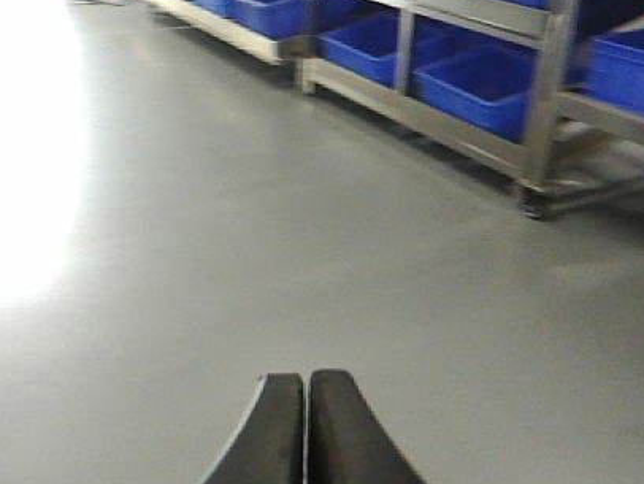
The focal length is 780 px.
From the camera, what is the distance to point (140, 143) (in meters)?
2.933

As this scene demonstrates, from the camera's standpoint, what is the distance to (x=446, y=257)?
7.194 feet

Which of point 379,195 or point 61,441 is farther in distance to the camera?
point 379,195

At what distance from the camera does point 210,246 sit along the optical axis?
222.0 cm

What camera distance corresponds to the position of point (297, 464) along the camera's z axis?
0.299ft

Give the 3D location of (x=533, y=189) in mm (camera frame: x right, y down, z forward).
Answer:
(654, -163, 2447)

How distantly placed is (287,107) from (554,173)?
1281 millimetres

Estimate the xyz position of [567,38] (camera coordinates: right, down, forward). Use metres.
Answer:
(0.687, -0.571, 2.225)

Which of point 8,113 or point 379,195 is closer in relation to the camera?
point 379,195

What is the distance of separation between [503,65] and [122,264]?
1.577 meters

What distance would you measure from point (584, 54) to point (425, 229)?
677 mm

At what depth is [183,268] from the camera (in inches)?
82.91

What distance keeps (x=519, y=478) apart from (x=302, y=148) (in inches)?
67.28

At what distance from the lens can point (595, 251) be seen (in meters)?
2.266

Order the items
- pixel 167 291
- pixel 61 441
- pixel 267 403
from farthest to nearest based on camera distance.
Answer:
pixel 167 291, pixel 61 441, pixel 267 403

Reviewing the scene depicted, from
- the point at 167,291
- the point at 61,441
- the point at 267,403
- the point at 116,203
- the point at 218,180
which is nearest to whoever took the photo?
the point at 267,403

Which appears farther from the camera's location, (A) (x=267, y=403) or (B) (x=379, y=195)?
(B) (x=379, y=195)

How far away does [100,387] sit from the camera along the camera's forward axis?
1643 millimetres

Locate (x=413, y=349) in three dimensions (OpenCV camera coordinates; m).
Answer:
(0.208, 0.246, 1.800)

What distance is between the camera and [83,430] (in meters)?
1.519

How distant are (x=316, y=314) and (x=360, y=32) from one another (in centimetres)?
174.7

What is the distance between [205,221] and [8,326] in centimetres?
70.2

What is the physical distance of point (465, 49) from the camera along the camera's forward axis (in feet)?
9.735
